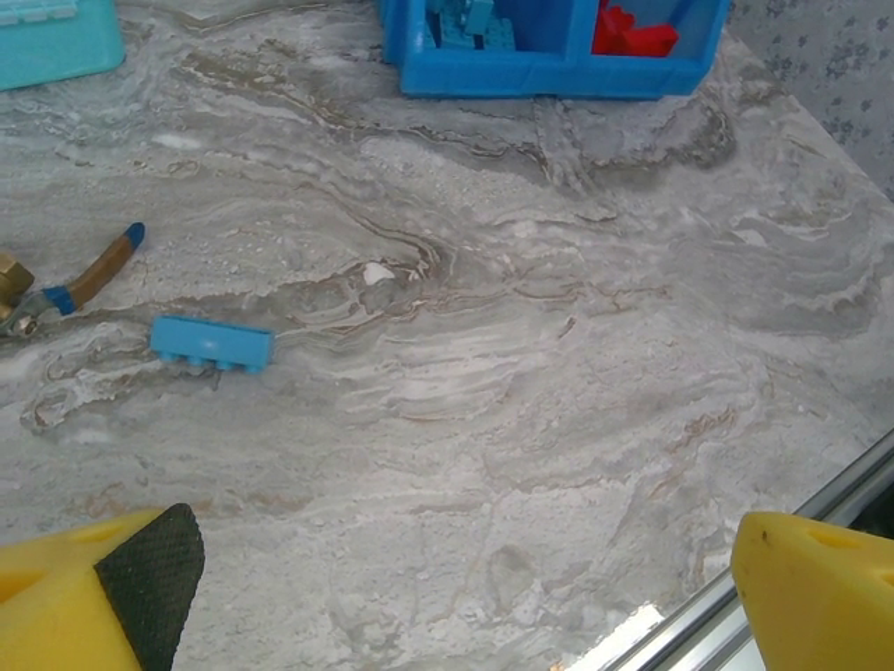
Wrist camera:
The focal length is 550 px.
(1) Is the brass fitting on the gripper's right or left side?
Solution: Horizontally, the brass fitting is offset from the gripper to the left.
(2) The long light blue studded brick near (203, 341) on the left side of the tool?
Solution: Yep
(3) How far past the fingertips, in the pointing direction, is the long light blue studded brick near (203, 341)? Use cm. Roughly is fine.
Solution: Along the gripper's pointing direction, the long light blue studded brick near (203, 341) lies ahead of the fingertips by 21 cm.
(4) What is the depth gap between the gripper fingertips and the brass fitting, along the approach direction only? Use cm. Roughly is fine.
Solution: The forward offset of the brass fitting from the gripper's fingertips along the gripper's pointing direction is 22 cm.
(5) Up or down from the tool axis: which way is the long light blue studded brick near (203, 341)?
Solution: For pointing at the long light blue studded brick near (203, 341), the required vertical shift in the gripper frame is down.
